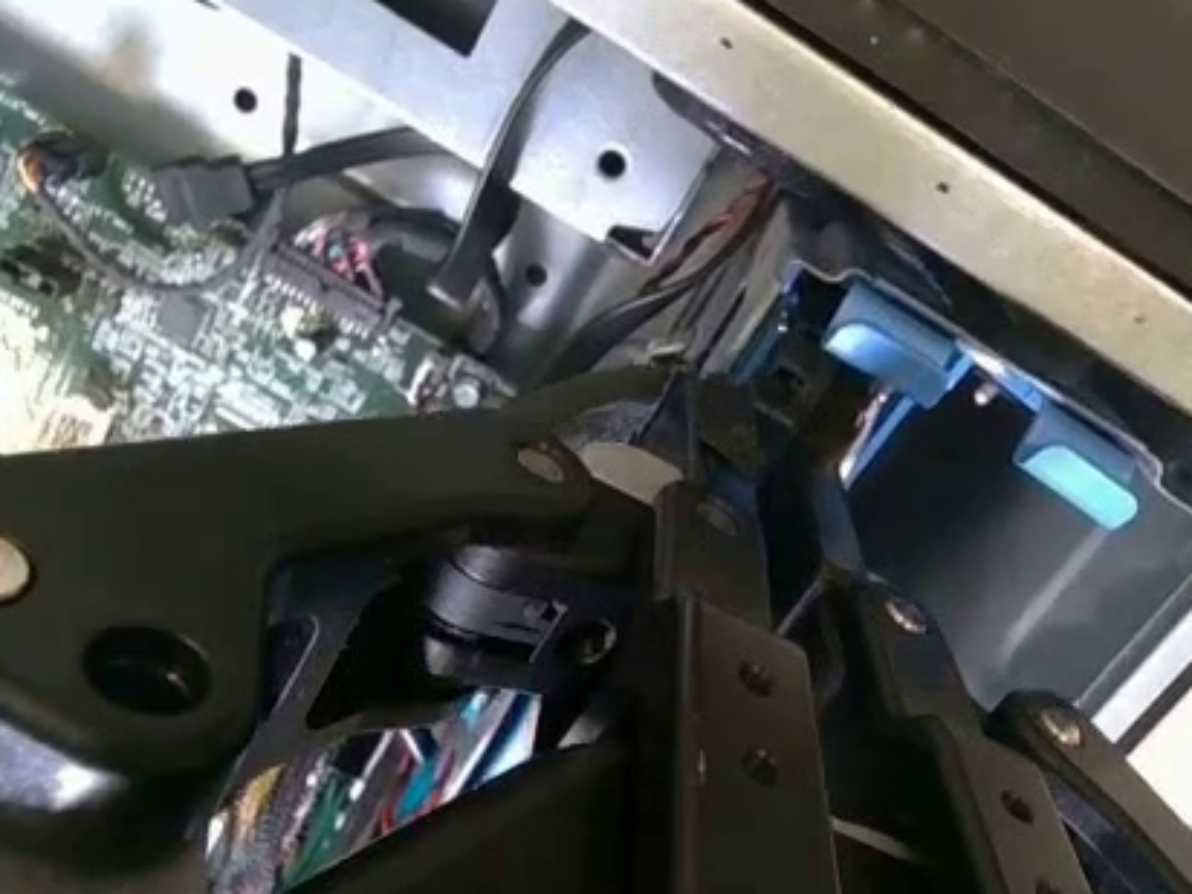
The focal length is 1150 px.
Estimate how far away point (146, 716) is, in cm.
6.5
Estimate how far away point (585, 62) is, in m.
0.187
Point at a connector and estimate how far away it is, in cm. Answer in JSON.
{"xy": [203, 192], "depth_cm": 24.9}
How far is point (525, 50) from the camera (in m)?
0.186
